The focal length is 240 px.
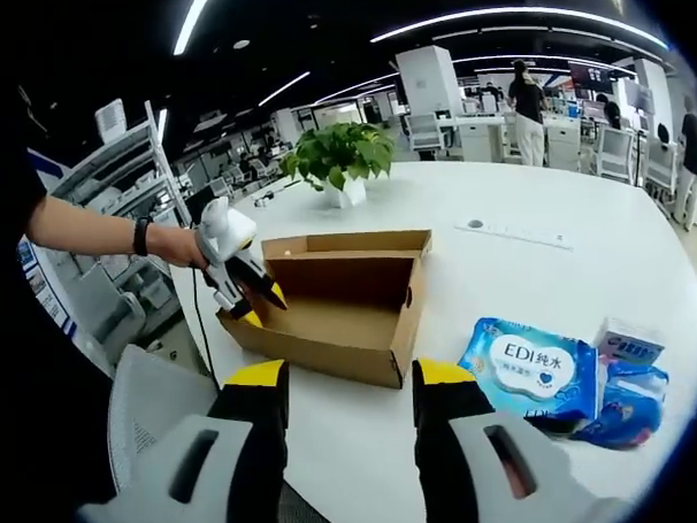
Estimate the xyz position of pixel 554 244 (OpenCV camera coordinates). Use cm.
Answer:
(42.1, -3.3, 36.1)

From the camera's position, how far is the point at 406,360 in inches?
10.38

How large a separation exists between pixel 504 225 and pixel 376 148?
44.5 cm

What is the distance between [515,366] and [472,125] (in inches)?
121.93

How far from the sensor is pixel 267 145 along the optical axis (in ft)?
18.624

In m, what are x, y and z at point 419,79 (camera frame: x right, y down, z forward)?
(1.508, -3.870, 3.945)

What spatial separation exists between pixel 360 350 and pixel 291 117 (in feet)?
22.339

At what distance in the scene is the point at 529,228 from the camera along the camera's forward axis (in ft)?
1.414

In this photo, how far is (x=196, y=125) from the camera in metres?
4.312

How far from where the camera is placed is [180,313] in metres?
2.055

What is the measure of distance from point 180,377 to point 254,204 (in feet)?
3.732

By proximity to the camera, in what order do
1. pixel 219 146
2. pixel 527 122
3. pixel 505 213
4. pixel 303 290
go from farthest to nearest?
pixel 219 146 → pixel 527 122 → pixel 505 213 → pixel 303 290

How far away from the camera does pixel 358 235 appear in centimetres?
52.3

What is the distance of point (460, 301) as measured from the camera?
0.346 m

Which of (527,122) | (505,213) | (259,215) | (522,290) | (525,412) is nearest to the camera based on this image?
(525,412)

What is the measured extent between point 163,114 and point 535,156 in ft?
17.795

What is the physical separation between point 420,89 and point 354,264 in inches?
214.21

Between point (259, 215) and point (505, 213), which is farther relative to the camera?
point (259, 215)

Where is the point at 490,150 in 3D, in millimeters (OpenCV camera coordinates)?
(1756, -1372, 2395)

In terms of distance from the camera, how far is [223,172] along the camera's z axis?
528.3cm

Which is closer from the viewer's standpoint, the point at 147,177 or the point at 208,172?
the point at 147,177

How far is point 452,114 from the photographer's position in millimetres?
4049

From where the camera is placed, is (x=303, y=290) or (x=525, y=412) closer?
(x=525, y=412)
